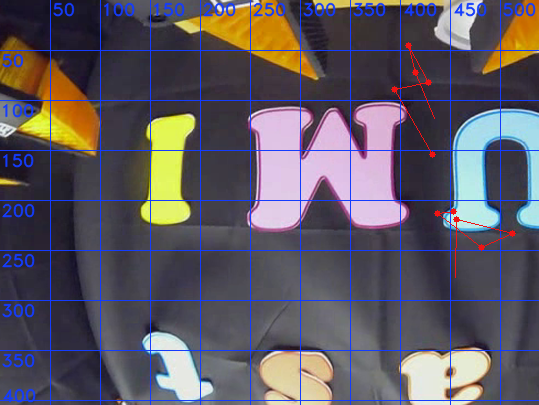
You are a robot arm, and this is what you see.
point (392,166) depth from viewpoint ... 24.7 inches
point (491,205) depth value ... 21.9 inches
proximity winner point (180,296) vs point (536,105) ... point (536,105)
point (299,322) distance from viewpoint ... 28.3 inches
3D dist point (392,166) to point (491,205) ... 8.3 inches
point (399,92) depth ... 24.3 inches
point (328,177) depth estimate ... 26.4 inches
